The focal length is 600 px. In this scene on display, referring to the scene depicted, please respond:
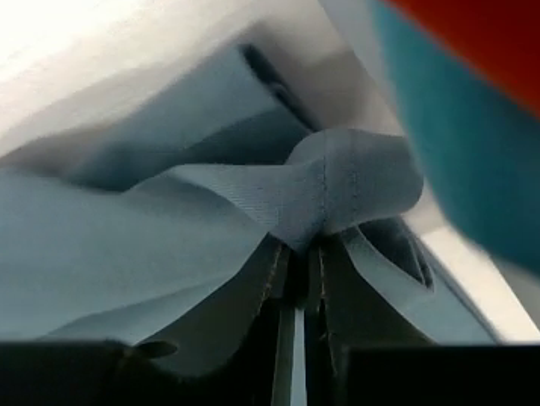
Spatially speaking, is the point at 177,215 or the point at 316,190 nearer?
the point at 316,190

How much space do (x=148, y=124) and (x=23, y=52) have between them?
0.133 feet

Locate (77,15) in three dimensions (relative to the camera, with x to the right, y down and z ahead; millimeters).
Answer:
(-53, -52, 168)

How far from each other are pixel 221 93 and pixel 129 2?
3.5cm

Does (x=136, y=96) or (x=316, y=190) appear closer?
(x=316, y=190)

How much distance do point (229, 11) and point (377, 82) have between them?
0.155 ft

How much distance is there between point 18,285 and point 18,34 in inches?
3.08

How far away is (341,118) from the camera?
180 millimetres

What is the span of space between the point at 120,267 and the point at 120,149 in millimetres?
36

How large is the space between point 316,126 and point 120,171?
0.204 ft

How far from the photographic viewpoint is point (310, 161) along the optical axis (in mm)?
140

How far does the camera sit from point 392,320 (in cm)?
8.5

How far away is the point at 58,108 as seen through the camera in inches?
7.28

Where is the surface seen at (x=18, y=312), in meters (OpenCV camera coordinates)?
(-0.080, 0.035, 0.203)

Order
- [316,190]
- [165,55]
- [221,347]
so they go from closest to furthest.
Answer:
1. [221,347]
2. [316,190]
3. [165,55]

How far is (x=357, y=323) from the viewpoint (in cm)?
8.4

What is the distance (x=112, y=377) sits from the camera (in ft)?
0.11

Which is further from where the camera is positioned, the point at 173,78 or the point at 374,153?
the point at 173,78

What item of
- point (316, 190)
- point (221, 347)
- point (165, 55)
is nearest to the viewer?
point (221, 347)

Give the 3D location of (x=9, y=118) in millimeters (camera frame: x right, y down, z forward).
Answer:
(-79, -26, 188)

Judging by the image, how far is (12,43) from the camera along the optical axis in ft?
0.57

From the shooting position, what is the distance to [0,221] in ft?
0.63

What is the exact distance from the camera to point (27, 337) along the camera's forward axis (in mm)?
207
